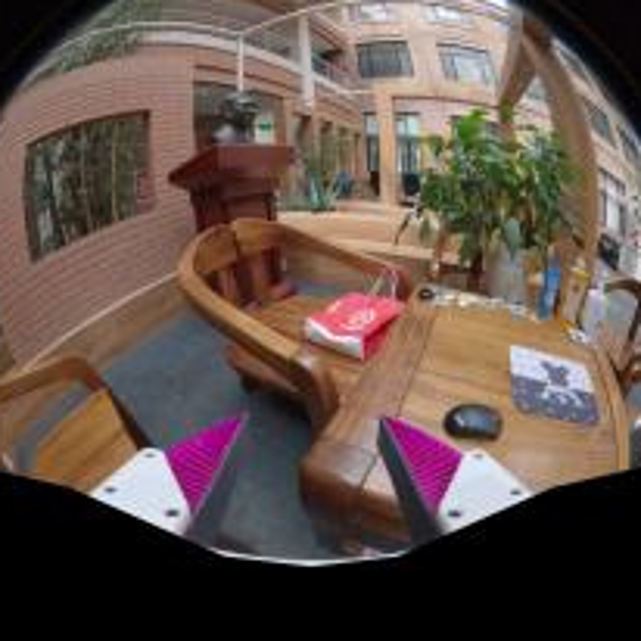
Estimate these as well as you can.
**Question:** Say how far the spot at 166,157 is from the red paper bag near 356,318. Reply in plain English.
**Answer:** Measured point to point, the spot at 166,157 and the red paper bag near 356,318 are 169.8 centimeters apart.

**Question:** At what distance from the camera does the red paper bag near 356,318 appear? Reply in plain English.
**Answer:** From where the picture was taken, the red paper bag near 356,318 is about 89.0 centimeters away.

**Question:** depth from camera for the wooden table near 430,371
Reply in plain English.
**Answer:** The distance from the camera to the wooden table near 430,371 is 46.8 centimeters.

